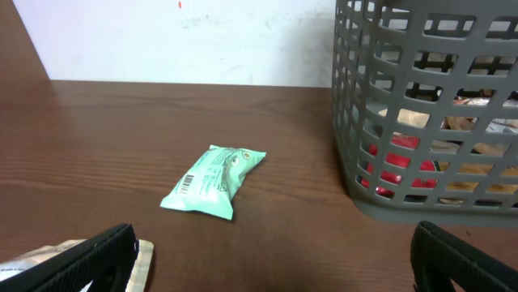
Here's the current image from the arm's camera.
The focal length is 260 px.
To get my fingers lined up with the teal packet near (x=204, y=191), which way and how far do I move sideways? Report lengths in inches.
2.4 inches left
Distance the end effector must still advance to draw level with the teal packet near (x=204, y=191)? Report lengths in inches.
About 6.6 inches
